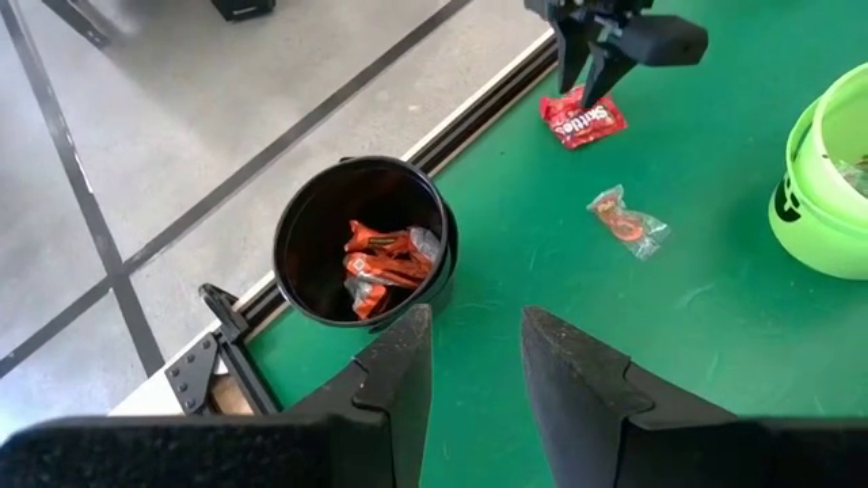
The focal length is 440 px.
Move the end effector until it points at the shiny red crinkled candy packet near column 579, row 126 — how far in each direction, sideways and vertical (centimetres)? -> Correction is 13.9 cm right and 1.8 cm up.
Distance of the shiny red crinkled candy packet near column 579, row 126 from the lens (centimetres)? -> 46.4 cm or so.
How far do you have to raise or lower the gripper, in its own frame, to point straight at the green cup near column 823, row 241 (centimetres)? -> Move 5.2 cm down.
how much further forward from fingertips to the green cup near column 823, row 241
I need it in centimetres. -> 21.6 cm along the approach axis.
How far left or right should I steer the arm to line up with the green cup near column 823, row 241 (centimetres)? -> Estimate: 28.2 cm right.
